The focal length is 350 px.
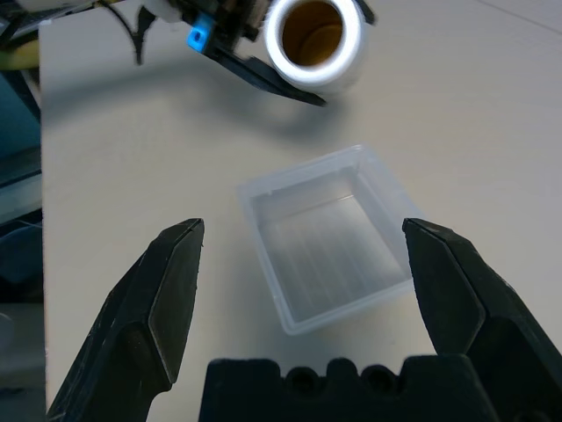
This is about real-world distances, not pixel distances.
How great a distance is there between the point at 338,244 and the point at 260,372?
0.702ft

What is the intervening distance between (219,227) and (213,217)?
0.040ft

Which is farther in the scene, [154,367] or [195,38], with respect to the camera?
[195,38]

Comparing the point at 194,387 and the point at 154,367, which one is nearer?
the point at 154,367

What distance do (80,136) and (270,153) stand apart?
22.2 cm

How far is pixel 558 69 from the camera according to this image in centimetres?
38.1

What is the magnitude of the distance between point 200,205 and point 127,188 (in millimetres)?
78

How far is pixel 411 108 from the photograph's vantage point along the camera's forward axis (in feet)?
1.195

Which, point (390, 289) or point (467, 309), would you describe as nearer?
point (467, 309)

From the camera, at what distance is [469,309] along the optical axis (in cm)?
8.1

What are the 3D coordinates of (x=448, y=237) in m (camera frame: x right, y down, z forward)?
(0.052, 0.009, 0.101)

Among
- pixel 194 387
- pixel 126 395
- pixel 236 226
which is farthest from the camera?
pixel 236 226

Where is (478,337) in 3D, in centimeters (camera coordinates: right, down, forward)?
(4.6, 2.9, 7.7)

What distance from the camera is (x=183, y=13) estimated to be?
22.9 centimetres

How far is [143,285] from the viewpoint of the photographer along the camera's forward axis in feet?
0.291

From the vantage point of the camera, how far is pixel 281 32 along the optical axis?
19.4 cm

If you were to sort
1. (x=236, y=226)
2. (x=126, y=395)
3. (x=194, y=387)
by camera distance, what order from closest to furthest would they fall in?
(x=126, y=395), (x=194, y=387), (x=236, y=226)

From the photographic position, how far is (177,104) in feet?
1.366

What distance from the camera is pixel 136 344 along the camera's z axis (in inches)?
3.10

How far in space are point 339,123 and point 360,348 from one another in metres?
0.229

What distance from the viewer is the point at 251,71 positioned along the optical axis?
8.91 inches

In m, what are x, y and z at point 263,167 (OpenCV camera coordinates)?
(-0.008, -0.038, 0.327)

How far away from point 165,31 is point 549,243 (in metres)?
0.588
